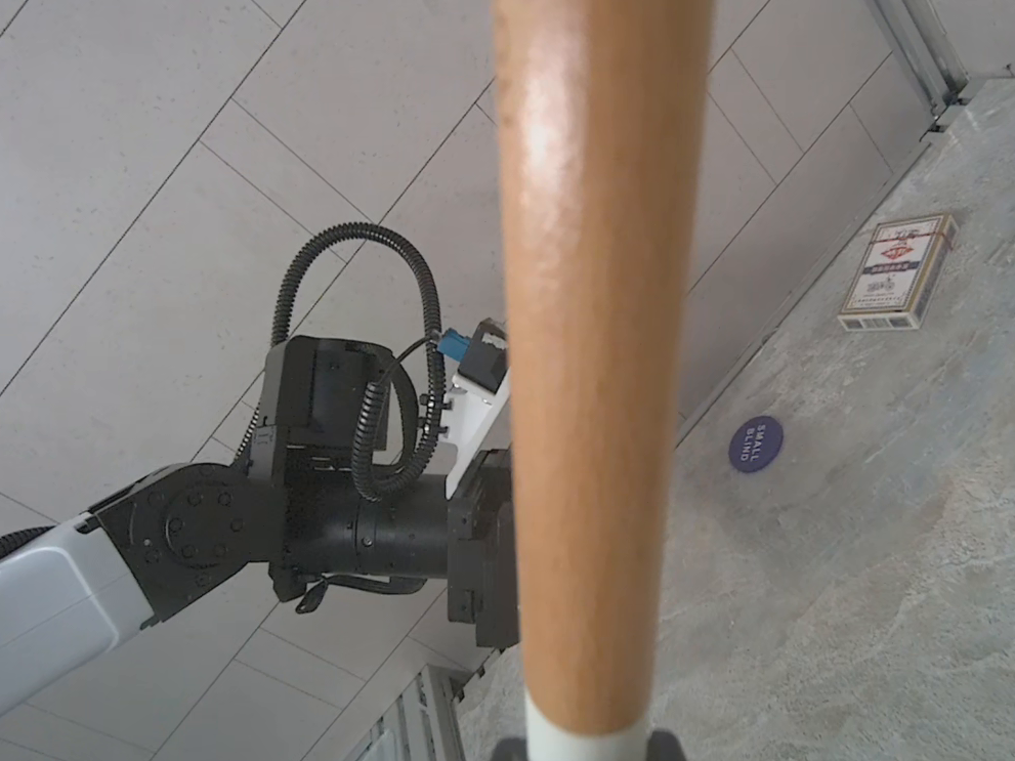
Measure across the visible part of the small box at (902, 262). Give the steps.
Real size ≈ 9.5 cm
Edge pixels: (875, 328), (921, 217)
Size in the image = √((921 - 875)² + (328 - 217)²) = 120 px
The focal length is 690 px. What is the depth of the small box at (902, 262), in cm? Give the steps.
Distance = focal length × real size / size in the image = 690 × 9.5 / 120 = 54.6 cm
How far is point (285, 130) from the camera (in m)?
0.529
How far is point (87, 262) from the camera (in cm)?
51.6
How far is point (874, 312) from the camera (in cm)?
53.6
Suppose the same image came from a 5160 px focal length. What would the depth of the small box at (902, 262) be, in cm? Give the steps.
Distance = focal length × real size / size in the image = 5160 × 9.5 / 120 = 408.5 cm
